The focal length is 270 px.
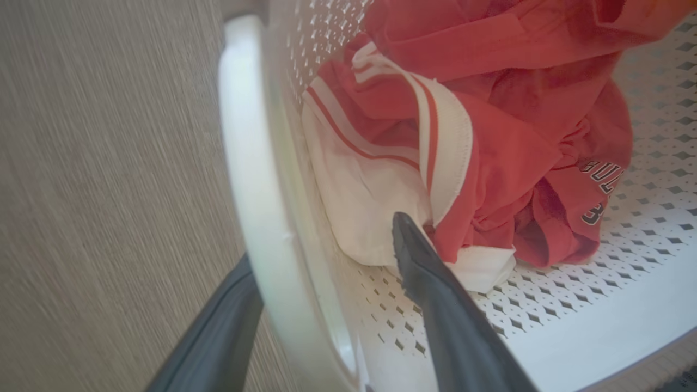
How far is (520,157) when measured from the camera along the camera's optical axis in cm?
15.9

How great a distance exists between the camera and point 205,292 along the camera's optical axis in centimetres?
23.1

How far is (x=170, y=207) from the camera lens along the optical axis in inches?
8.42

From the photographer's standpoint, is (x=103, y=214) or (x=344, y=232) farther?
(x=103, y=214)

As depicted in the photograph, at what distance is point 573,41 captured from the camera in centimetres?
14.2

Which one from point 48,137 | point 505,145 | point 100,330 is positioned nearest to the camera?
point 505,145

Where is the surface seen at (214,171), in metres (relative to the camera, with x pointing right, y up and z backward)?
(-0.108, 0.012, -0.216)

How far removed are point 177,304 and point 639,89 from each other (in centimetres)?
41.4

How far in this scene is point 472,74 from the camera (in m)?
0.15

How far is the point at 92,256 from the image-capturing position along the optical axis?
20.8cm

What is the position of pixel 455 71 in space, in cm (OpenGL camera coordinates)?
(6.2, 6.6, -15.1)

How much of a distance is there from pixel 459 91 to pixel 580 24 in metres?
0.07

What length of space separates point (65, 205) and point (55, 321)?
0.10 m

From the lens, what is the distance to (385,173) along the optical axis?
0.525 ft

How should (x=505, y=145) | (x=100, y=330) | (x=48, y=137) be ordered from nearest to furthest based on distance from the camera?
(x=505, y=145), (x=48, y=137), (x=100, y=330)

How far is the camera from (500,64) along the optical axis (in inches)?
5.84

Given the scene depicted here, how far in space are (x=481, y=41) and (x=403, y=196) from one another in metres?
0.10

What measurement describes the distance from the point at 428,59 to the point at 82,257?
297 mm

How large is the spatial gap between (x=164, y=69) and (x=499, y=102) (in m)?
0.24

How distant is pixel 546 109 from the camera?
0.17 meters

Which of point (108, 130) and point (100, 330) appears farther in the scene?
point (100, 330)

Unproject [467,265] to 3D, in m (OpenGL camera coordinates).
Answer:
(0.077, -0.051, -0.168)

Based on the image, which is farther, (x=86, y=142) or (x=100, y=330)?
(x=100, y=330)
